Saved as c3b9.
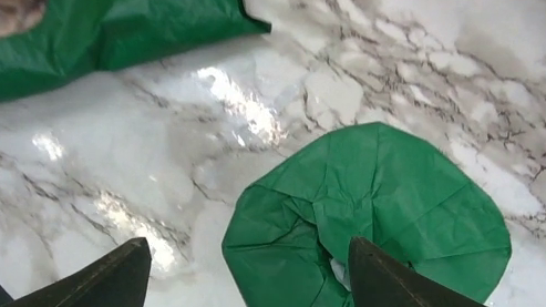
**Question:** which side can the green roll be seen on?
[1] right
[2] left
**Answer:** 1

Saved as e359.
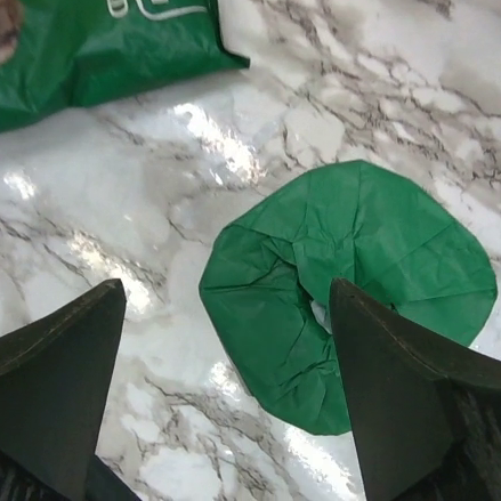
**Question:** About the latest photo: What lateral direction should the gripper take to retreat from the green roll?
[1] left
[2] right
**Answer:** 1

